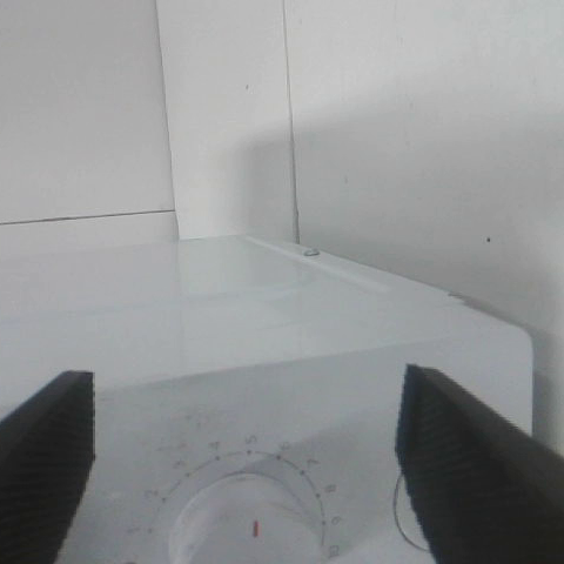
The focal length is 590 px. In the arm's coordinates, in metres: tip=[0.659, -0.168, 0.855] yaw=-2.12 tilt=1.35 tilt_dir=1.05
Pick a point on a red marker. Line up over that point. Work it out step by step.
Red marker: at (255, 529)
Spot straight below the gripper: right of the image
Gap right in the image ~ -0.004 m
Gap up in the image ~ -0.037 m
Image right, in the arm's axes = (cos(yaw), sin(yaw)) = (cos(-2.12), sin(-2.12)) = (-0.522, -0.853)
Image up, in the arm's axes = (-sin(yaw), cos(yaw)) = (0.853, -0.522)
Move = gap right * image right + gap up * image up = -0.004 * (-0.522, -0.853) + (-0.037) * (0.853, -0.522) = (-0.029, 0.023) m
Goal = tip + move = (0.659, -0.168) + (-0.029, 0.023) = (0.630, -0.145) m
Distance to move = sqrt((-0.029)**2 + 0.023**2) = 0.037 m
Already lined up (within 0.02 m)? 0.037 >= 0.02, so no
